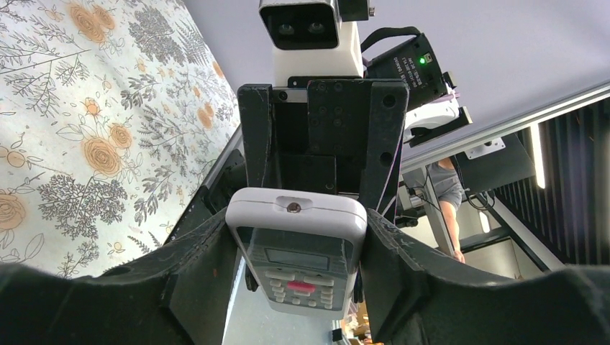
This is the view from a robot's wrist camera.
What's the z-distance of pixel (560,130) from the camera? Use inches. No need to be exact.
127 in

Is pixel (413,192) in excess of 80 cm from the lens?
yes

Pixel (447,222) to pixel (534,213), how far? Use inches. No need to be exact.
161 in

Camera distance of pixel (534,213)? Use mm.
4195 mm

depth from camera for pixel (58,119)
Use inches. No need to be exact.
11 in

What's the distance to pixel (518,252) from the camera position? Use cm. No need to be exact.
436 cm

